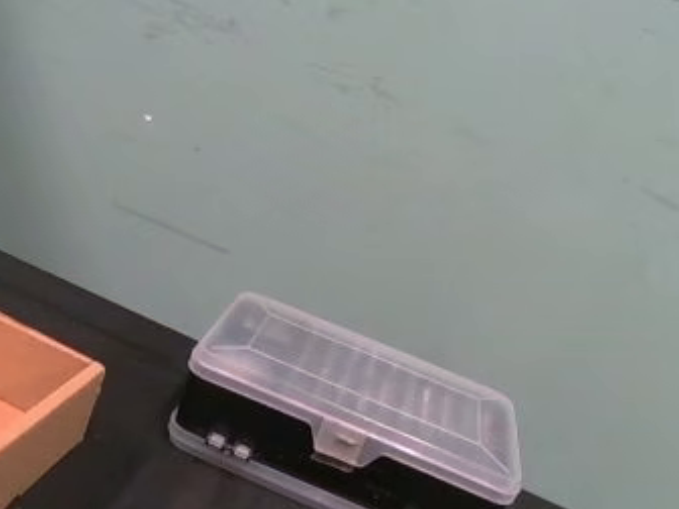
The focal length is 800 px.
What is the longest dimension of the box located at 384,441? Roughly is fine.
Approximately 6 inches
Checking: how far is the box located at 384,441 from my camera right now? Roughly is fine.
Approximately 14 inches
